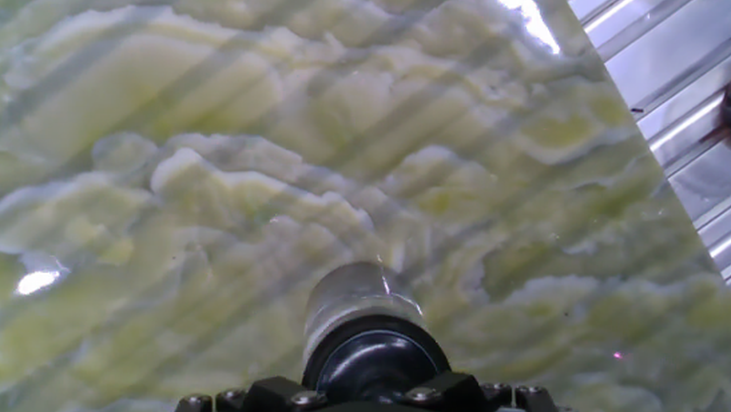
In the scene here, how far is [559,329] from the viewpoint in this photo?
1.204 feet

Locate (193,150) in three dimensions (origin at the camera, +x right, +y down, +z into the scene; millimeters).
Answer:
(-93, -30, 329)

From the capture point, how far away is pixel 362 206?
1.122ft

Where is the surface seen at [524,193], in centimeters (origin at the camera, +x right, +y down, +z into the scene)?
(9.2, -0.7, 34.7)

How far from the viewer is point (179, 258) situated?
1.118 ft

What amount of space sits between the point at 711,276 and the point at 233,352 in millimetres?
293

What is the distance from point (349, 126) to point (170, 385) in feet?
0.605

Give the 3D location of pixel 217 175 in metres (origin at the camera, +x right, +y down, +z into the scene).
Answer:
(-0.081, -0.016, 0.333)

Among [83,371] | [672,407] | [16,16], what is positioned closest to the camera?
[16,16]

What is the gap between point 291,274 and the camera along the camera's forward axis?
34.7cm

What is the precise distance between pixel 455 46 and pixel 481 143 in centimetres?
5.5

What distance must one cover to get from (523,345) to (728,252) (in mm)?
138

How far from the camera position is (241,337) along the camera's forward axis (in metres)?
0.353

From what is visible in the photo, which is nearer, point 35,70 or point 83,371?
point 35,70

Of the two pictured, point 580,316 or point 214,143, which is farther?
point 580,316

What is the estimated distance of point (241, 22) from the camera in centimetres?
31.7

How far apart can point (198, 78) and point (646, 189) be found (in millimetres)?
261

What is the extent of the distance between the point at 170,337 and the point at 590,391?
0.847ft

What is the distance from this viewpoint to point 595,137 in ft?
1.127

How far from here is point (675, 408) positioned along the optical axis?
38.4 cm

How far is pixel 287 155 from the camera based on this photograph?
0.333m

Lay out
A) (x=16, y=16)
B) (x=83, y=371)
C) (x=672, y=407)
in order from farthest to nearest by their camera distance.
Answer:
(x=672, y=407) > (x=83, y=371) > (x=16, y=16)
